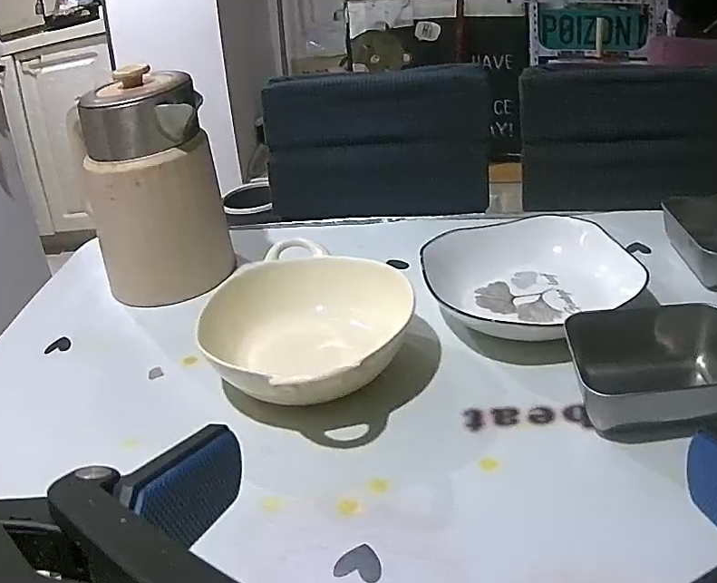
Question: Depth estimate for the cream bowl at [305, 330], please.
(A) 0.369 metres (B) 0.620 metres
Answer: (B)

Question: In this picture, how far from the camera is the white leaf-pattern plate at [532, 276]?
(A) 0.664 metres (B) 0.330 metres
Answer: (A)

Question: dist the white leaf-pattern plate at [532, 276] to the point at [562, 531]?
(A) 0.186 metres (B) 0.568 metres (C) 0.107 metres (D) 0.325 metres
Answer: (D)

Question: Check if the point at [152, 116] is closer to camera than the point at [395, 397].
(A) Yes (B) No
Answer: (B)

